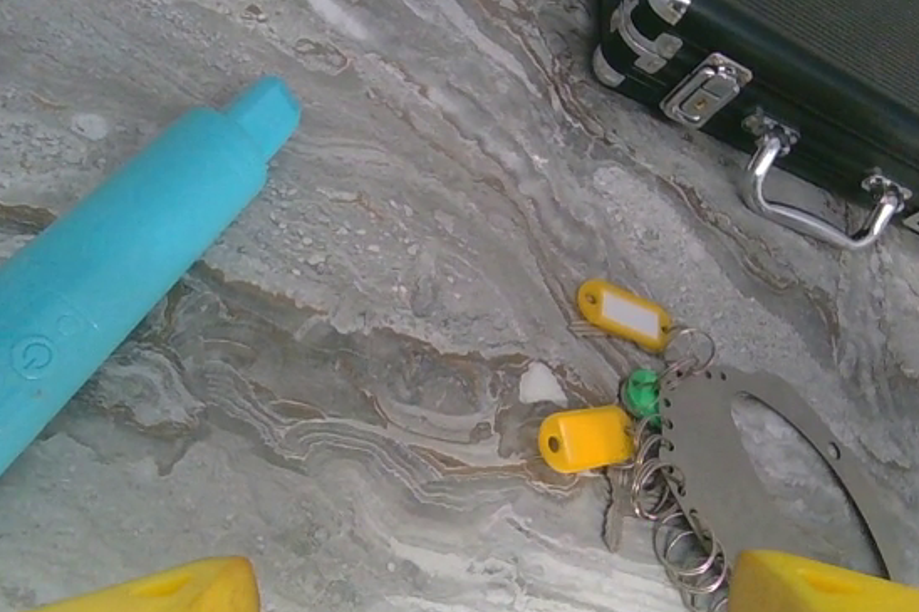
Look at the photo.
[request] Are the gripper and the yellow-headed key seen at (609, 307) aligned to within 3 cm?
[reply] no
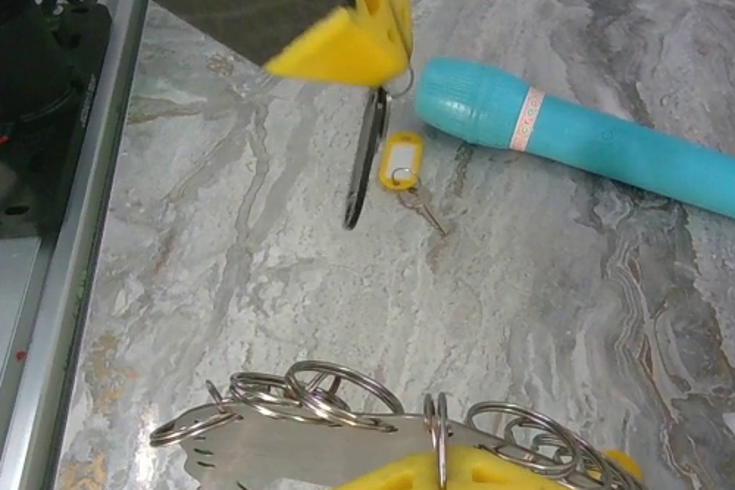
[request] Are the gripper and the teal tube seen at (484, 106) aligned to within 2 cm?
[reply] no
